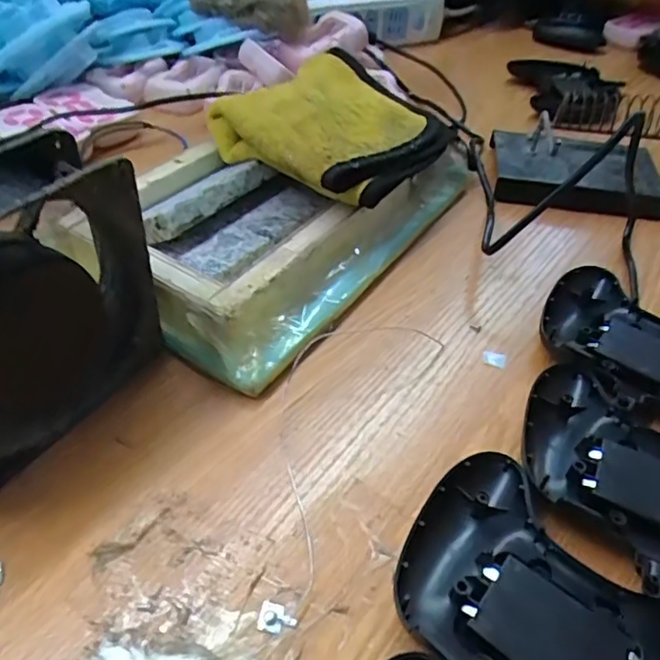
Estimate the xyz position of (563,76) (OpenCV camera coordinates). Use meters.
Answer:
(0.256, -0.279, 0.630)

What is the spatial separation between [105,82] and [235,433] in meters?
0.40

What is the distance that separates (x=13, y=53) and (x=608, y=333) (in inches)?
20.18

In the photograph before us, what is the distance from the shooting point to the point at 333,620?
220mm

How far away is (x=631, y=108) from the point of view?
1.551 ft

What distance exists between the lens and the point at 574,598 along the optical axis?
0.22 meters

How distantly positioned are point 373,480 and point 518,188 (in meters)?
0.28

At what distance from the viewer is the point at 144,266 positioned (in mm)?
272

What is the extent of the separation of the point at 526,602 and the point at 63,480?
201mm

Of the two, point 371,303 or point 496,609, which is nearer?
point 496,609

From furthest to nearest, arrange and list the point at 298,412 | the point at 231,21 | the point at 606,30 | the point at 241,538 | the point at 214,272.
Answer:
1. the point at 606,30
2. the point at 231,21
3. the point at 214,272
4. the point at 298,412
5. the point at 241,538

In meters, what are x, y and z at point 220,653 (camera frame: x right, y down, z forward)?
(-0.040, 0.118, 0.209)

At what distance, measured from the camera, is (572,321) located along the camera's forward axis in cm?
33.1

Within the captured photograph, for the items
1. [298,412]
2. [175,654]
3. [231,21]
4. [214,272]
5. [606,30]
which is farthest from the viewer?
[606,30]

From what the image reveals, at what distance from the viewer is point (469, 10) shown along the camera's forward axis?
670mm

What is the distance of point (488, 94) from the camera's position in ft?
2.08

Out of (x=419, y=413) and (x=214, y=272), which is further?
(x=214, y=272)

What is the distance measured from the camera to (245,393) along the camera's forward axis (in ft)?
0.96

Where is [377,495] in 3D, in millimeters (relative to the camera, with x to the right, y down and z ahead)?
(22, 75, 260)

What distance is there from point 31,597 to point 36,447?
6.9 centimetres

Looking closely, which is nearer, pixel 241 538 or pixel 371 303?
pixel 241 538

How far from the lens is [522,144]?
474 millimetres

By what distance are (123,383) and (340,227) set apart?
0.495 ft
